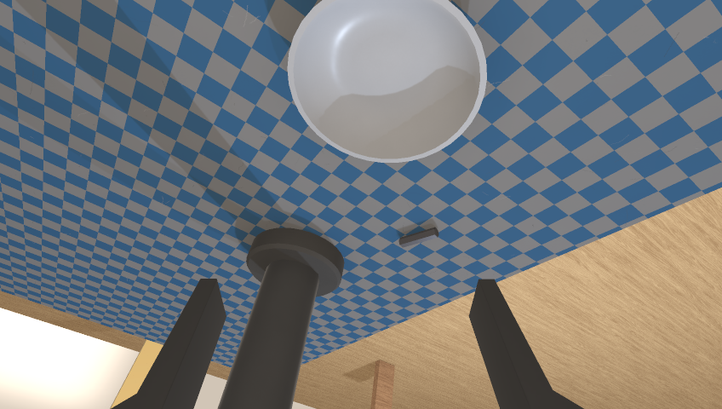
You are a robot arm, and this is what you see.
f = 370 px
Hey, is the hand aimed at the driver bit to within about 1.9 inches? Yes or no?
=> No
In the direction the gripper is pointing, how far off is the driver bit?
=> The driver bit: 5.9 inches.
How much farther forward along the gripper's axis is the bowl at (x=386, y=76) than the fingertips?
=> That'd be 4.7 inches.
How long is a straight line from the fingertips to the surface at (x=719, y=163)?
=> It's 9.5 inches.
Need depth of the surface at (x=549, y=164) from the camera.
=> Looks like 9.3 inches.
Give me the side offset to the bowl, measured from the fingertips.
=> Something like 0.8 inches to the right.
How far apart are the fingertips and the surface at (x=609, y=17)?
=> roughly 6.8 inches
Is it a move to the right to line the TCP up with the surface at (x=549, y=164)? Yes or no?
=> Yes
